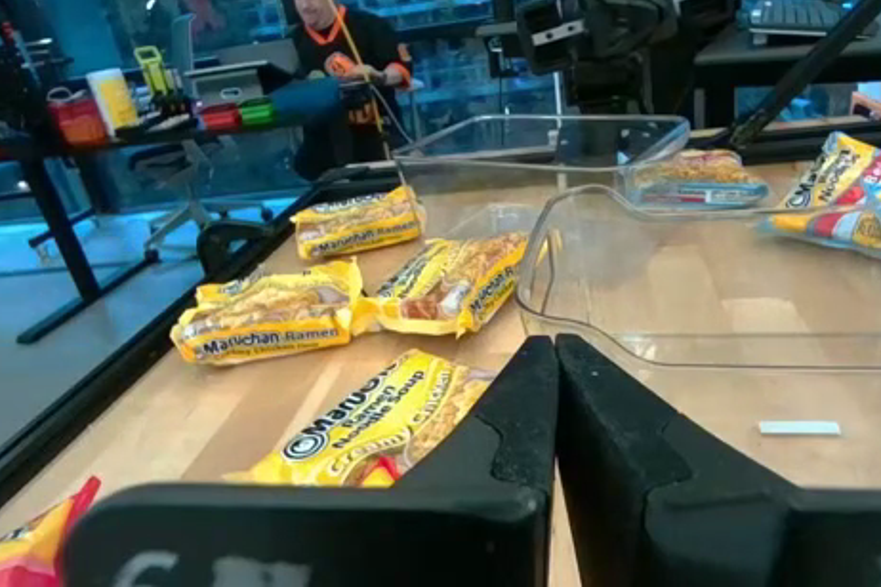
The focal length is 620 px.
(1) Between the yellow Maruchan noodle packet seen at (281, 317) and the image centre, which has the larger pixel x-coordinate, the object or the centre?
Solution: the centre
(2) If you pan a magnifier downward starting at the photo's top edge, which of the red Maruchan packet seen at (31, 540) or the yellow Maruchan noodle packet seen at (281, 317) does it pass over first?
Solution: the yellow Maruchan noodle packet
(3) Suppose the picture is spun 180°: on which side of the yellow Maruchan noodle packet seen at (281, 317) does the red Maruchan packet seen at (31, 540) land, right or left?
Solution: right
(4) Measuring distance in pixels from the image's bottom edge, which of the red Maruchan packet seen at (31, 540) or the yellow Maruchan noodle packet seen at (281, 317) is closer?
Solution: the red Maruchan packet
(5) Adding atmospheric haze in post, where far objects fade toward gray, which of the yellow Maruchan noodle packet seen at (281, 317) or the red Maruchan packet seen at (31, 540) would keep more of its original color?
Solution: the red Maruchan packet
